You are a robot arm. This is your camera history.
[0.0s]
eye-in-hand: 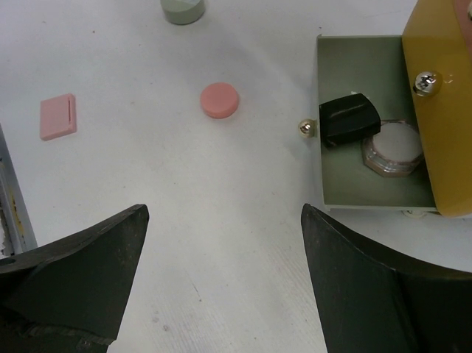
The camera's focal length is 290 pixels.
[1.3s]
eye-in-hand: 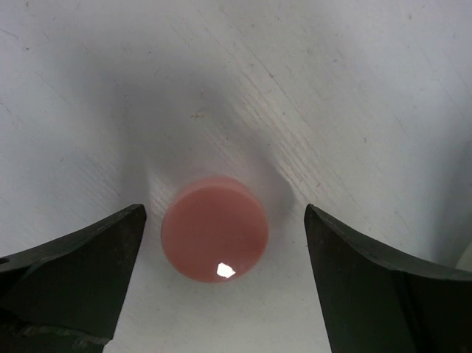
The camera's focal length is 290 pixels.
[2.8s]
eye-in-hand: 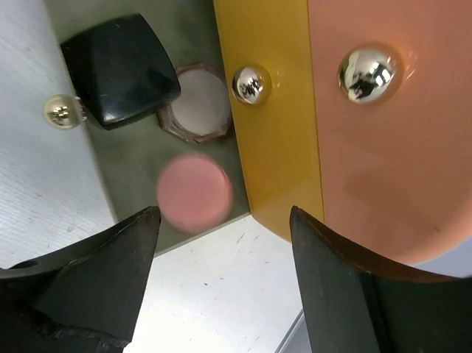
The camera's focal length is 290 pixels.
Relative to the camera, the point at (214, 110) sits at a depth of 24.9cm.
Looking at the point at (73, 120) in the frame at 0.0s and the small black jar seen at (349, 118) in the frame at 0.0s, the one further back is the point at (73, 120) in the frame at 0.0s.
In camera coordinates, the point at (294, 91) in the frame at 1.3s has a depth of 15.0cm.
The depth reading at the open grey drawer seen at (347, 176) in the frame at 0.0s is 36.6cm.
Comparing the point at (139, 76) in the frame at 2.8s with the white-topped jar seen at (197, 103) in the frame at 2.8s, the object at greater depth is the white-topped jar seen at (197, 103) in the frame at 2.8s.
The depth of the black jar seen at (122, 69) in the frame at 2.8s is 19.6cm.
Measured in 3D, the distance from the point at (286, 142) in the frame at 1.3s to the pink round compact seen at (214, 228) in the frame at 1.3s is 6.0cm.
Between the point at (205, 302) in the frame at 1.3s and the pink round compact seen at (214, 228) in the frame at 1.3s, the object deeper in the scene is the point at (205, 302) in the frame at 1.3s.
